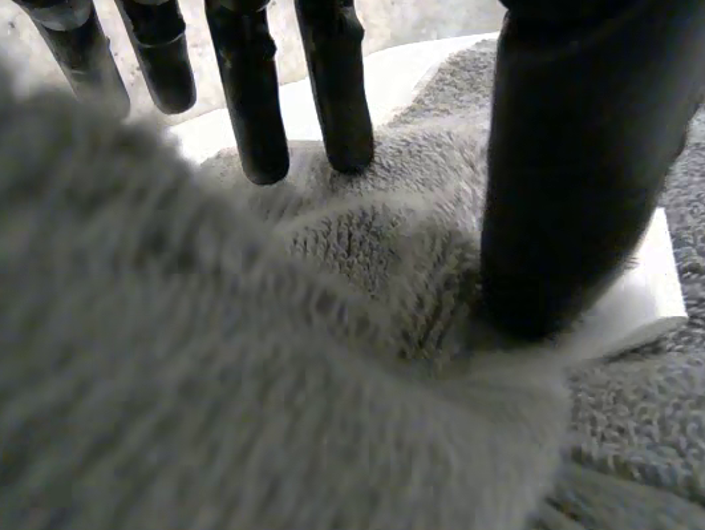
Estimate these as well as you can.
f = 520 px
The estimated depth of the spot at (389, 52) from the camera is 81 cm.
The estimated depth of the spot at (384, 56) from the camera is 77 cm.
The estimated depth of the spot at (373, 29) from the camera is 85 cm.
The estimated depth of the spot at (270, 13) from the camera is 72 cm.
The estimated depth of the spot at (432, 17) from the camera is 94 cm.
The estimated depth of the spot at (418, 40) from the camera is 93 cm.
